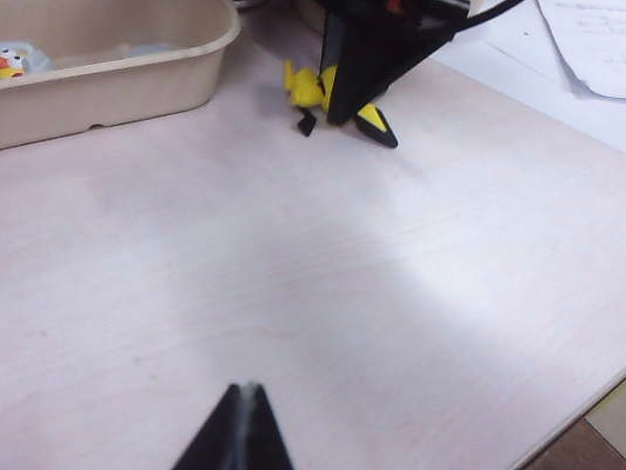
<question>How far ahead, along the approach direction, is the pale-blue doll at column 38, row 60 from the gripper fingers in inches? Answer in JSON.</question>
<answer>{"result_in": 8.9}</answer>
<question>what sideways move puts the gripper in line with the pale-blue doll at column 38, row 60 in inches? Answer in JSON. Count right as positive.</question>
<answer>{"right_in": -5.4}</answer>
